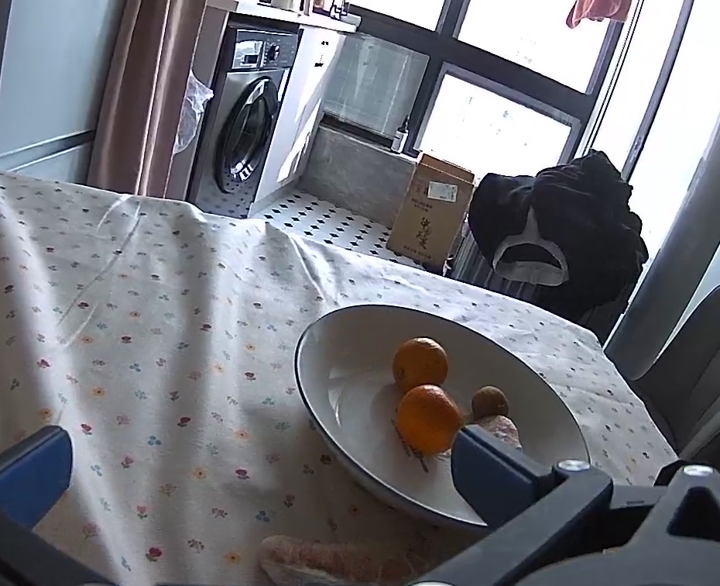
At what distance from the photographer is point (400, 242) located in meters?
2.617

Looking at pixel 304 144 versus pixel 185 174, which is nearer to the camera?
pixel 185 174

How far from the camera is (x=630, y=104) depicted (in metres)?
2.054

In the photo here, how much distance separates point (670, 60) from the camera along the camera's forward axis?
5.525 feet

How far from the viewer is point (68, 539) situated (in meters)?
0.204

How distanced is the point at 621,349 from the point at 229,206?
1.422 meters

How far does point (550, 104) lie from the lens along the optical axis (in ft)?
8.666

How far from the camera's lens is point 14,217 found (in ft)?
1.345

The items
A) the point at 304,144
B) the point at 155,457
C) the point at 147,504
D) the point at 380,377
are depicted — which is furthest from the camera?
the point at 304,144

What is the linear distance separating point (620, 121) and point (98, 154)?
199.3cm

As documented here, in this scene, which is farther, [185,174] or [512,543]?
[185,174]

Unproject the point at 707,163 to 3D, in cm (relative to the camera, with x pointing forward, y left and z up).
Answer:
(117.2, -84.5, 30.0)

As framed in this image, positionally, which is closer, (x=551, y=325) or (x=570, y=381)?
(x=570, y=381)

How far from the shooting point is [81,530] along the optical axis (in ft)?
0.684

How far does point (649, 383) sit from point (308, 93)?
6.129 feet

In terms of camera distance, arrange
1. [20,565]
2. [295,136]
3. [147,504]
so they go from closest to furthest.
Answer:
[20,565], [147,504], [295,136]

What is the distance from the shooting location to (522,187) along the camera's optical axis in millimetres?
1347

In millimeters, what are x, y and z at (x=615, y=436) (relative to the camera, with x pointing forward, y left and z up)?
(457, -226, -122)

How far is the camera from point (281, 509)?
0.912 feet

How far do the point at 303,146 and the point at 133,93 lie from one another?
65.45 inches

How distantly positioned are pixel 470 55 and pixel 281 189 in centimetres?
115.1

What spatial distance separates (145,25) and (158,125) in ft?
0.839

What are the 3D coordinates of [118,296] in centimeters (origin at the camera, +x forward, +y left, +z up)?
(38.2, 16.9, -0.2)
